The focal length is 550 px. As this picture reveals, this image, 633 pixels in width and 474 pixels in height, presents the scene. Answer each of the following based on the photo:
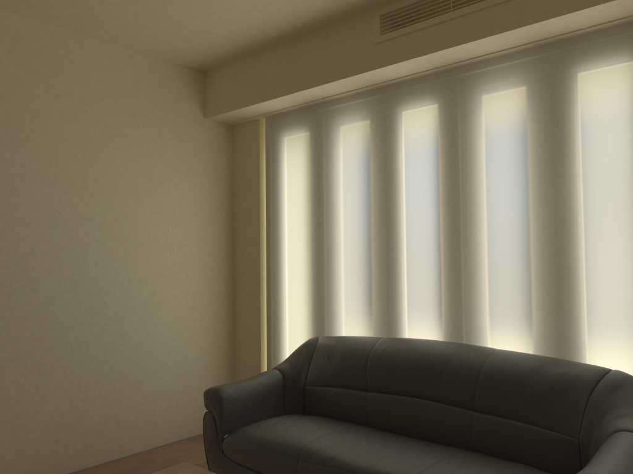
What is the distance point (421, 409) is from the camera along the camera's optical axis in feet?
9.82

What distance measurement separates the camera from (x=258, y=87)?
417 cm

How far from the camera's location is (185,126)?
4.45m

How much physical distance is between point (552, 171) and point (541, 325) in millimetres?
846

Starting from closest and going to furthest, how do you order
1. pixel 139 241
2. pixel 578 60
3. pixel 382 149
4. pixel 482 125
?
pixel 578 60 → pixel 482 125 → pixel 382 149 → pixel 139 241

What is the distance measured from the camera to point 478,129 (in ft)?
10.8

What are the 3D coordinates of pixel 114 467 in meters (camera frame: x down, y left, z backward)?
(1.58, 1.38, -3.75)

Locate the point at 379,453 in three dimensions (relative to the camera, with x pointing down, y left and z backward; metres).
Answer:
(1.05, -0.30, -2.65)

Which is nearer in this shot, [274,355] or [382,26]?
[382,26]

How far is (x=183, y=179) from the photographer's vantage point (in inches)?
174

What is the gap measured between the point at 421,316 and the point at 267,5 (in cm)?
219

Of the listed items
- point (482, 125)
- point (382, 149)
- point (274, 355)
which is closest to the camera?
point (482, 125)

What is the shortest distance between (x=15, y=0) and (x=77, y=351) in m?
2.26

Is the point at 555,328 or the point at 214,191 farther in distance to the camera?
the point at 214,191

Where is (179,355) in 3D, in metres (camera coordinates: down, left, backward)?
(0.94, 1.08, -4.34)

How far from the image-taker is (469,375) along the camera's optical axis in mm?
2857

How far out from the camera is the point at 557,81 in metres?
2.99

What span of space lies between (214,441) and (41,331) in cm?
136

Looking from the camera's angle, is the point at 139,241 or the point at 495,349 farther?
the point at 139,241

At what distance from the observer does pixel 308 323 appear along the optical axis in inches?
164

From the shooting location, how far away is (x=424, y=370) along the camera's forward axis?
9.93ft

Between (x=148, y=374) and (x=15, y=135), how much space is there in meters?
1.91

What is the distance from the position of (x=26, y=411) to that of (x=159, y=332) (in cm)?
103
